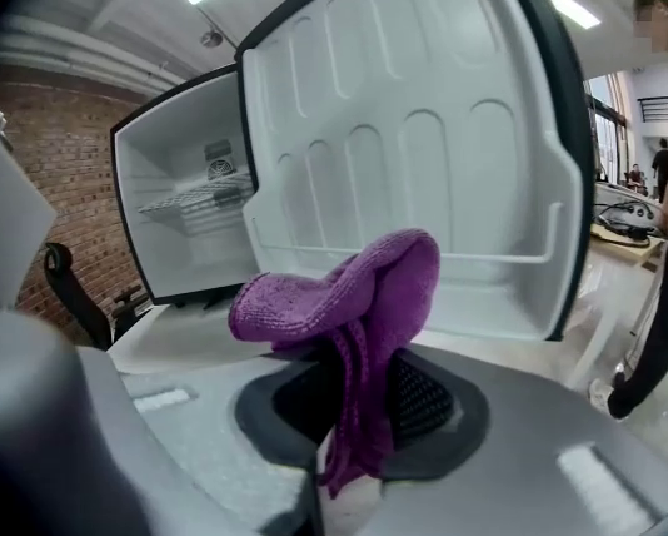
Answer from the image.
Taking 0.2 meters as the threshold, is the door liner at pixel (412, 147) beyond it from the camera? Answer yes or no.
no

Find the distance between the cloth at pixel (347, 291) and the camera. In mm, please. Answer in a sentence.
The cloth at pixel (347, 291) appears at a camera distance of 83 millimeters.

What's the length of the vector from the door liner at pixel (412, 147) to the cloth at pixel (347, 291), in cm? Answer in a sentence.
The door liner at pixel (412, 147) and the cloth at pixel (347, 291) sit about 13 centimeters from each other.

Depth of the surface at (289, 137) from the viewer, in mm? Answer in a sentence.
Relative to the camera, the surface at (289, 137) sits at a depth of 202 millimeters.

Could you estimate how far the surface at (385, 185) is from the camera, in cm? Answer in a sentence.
Along the camera's viewing axis, the surface at (385, 185) is 16 centimeters out.

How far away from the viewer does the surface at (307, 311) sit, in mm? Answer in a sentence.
The distance from the camera to the surface at (307, 311) is 84 millimeters.

